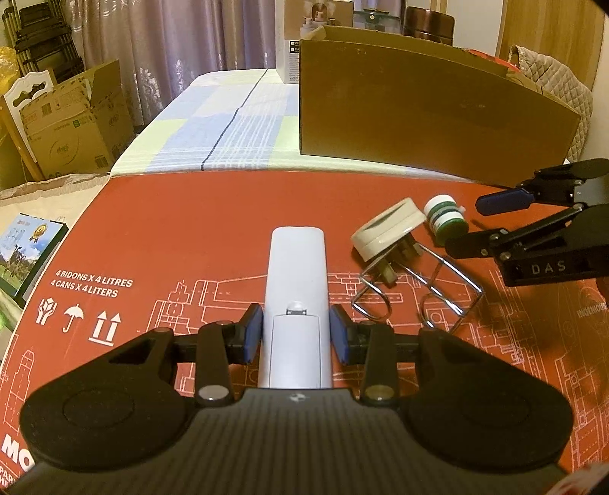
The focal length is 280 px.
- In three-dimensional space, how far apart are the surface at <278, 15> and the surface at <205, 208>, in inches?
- The distance from the surface at <278, 15> to the surface at <205, 208> is 18.1in.
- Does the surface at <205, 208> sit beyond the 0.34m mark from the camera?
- no
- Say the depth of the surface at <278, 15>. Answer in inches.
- The surface at <278, 15> is at a depth of 16.9in.
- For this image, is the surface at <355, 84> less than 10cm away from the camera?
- no
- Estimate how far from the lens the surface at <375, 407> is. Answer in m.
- The estimated depth of the surface at <375, 407> from the camera is 0.056m.
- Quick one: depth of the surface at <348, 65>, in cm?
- In camera coordinates, the surface at <348, 65> has a depth of 21.8cm.
